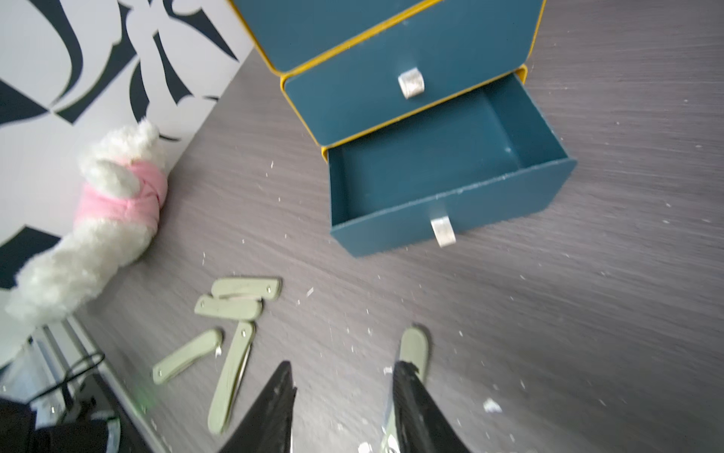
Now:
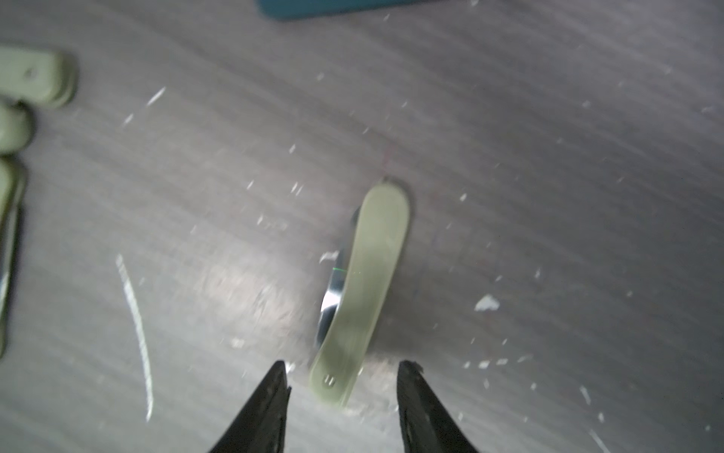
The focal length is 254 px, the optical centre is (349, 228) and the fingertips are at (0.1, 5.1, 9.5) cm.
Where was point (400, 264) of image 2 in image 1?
[427, 374]
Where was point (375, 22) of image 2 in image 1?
[402, 251]
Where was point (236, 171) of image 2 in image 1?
[342, 324]
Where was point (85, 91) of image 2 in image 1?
[283, 292]
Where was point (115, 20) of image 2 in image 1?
[298, 264]
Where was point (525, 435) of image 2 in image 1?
out of view
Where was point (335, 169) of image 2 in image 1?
[388, 320]
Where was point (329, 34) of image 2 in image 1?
[382, 259]
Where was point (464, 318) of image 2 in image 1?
[478, 417]
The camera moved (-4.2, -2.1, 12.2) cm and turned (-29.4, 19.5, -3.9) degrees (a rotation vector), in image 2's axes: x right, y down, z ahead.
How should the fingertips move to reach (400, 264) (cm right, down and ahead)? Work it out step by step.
Match in image 1: (427, 374)
Lens distortion: small
Without the rotation = (427, 374) rotated by (29.4, -19.5, 3.9) degrees = (328, 228)
Disparity in x = 328 - 400 = -72 px
Pixels from centre = 328 - 349 = -21 px
Depth = (focal length * move right - pixels from centre * move ahead) / disparity = (254 * (-4.2) - (-21) * 12.2) / (-72) = (-1066.8 - (-256.2)) / (-72) = -810.6 / (-72) = 11.3 cm
Right of the camera = (x - centre x) * depth / focal length = (400 - 349) * 11.3 / 254 = 2.3 cm
Down from the camera = (y - centre y) * depth / focal length = (264 - 228) * 11.3 / 254 = 1.6 cm
Offset = (right, down, depth) - fingertips = (2.3, 1.6, 11.3) - (0.1, 5.1, 9.5) = (2.2, -3.5, 1.8) cm
Would the fingertips close on that exact spot? no
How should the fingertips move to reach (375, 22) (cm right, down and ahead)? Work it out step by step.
Match in image 1: (402, 251)
Lens distortion: small, but non-square pixels can throw off triangulation
Depth by eye: about 11.5 cm
Right of the camera: about 1.2 cm
Down from the camera: about -8.7 cm
Offset = (right, down, depth) - fingertips = (1.2, -8.7, 11.5) - (0.1, 5.1, 9.5) = (1.1, -13.8, 2.0) cm
Would the fingertips close on that exact spot? no
